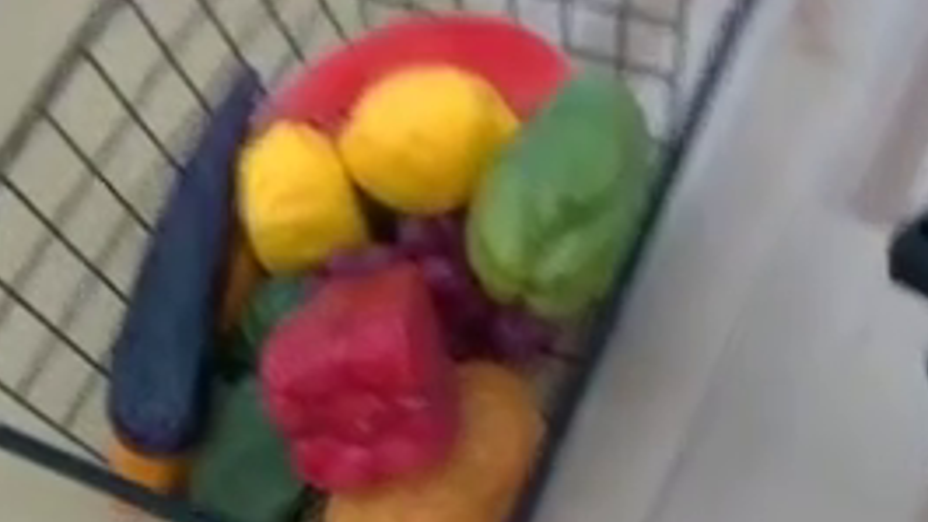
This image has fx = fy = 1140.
To fit around the red pepper seen at 362,380, the fingers should spread 6.0 centimeters.
In this image, the depth of the red pepper seen at 362,380 is roughly 36.4 centimeters.
